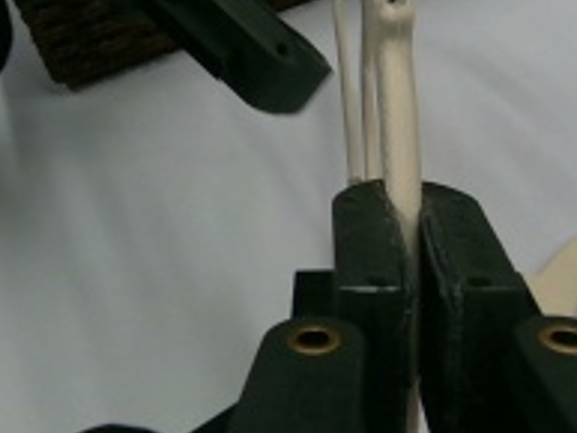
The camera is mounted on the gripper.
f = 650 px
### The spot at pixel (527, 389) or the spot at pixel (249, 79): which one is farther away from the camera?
the spot at pixel (249, 79)

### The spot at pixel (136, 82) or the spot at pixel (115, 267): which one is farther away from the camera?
the spot at pixel (136, 82)

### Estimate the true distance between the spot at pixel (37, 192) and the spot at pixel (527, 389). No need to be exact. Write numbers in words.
thirty centimetres

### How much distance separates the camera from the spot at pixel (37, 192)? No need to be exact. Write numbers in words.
thirty-three centimetres

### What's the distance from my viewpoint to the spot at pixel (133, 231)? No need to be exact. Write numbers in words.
thirty centimetres

